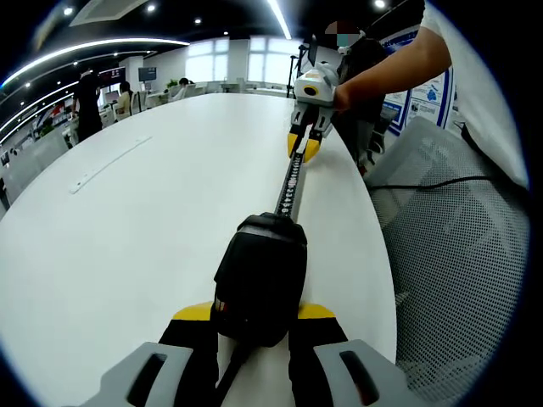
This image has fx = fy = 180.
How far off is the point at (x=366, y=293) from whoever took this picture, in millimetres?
Looks like 154 mm.
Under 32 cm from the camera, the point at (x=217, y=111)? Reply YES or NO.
NO
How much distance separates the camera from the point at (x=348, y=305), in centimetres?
Its depth is about 14.6 cm.
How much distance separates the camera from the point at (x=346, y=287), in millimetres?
Close to 160 mm.
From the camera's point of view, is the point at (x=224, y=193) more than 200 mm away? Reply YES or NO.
YES
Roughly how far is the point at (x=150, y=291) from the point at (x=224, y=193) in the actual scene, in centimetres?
About 16.6 cm.
